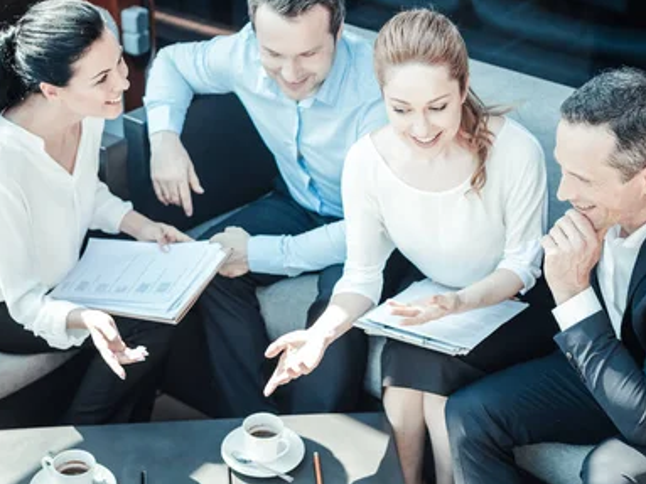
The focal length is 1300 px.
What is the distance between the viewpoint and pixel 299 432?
249 cm

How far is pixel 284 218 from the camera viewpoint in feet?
10.9

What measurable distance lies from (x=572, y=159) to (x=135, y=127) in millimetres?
1337

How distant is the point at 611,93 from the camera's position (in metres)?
2.38

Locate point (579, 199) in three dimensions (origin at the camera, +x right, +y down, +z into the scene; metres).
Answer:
(0.48, -0.08, 2.46)

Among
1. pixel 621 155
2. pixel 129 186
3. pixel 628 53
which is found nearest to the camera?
pixel 621 155

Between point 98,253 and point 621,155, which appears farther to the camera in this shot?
point 98,253

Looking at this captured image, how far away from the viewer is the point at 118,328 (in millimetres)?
2986

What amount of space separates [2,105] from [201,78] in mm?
698

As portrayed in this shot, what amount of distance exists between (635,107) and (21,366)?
4.81ft

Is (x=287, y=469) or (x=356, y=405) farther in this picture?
(x=356, y=405)

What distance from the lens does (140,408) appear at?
3199mm

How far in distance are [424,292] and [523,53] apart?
6.53ft

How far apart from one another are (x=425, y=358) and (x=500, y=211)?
0.36 metres

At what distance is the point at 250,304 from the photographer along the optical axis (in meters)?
3.13

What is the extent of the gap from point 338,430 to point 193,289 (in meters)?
0.51

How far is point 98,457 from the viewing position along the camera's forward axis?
2416mm

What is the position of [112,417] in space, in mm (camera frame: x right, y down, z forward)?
(-492, 410, 3028)

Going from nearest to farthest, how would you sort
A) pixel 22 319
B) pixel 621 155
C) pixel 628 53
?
pixel 621 155 → pixel 22 319 → pixel 628 53

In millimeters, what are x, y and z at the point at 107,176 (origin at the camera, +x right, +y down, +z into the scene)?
(-544, -166, 3266)

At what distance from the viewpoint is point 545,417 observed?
263 cm

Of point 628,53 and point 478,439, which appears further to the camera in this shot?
point 628,53

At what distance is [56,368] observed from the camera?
303 centimetres
